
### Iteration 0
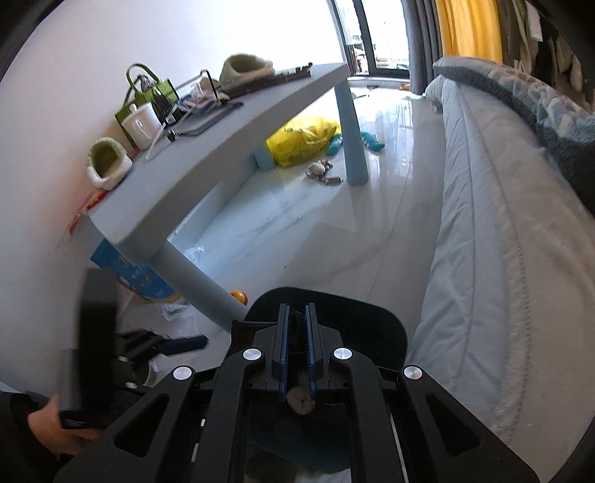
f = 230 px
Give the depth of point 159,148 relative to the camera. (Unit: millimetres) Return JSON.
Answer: {"value_mm": 378}
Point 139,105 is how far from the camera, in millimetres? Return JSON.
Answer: {"value_mm": 417}

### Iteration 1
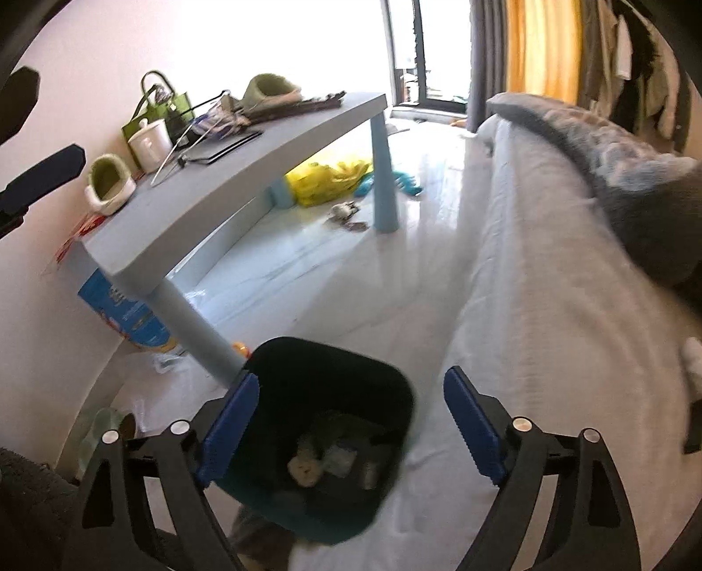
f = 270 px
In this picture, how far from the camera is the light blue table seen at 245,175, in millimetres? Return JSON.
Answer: {"value_mm": 318}
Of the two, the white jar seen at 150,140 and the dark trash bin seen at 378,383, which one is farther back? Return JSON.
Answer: {"value": "white jar"}
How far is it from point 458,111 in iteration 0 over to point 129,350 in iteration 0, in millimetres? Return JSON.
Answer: {"value_mm": 740}

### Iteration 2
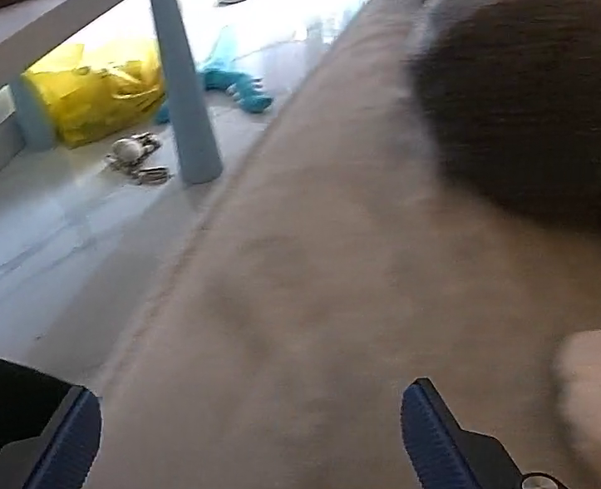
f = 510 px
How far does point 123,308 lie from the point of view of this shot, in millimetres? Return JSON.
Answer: {"value_mm": 761}
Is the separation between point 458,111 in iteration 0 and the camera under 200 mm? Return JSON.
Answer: {"value": false}
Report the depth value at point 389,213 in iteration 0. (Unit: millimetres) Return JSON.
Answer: {"value_mm": 699}
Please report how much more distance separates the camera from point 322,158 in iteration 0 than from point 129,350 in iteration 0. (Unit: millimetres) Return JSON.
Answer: {"value_mm": 811}
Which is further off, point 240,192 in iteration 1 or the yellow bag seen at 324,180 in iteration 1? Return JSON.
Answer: {"value": "yellow bag seen at 324,180 in iteration 1"}
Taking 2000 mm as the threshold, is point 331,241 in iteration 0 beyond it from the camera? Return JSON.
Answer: {"value": false}
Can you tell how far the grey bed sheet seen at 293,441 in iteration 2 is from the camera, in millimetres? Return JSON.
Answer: {"value_mm": 158}
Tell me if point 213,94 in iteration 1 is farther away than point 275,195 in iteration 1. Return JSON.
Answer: {"value": false}
